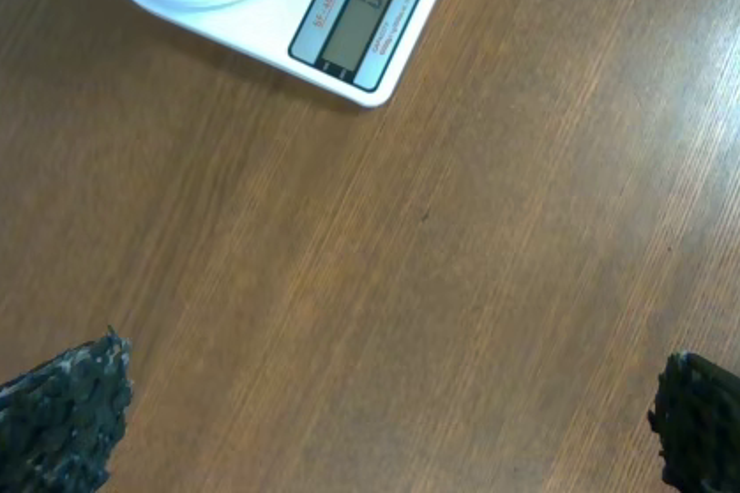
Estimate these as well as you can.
What's the distance from the claw tips to the scale seen at (x=320, y=7)? A rough figure will do. Say it as you would aloud. Answer: Twenty-seven centimetres.
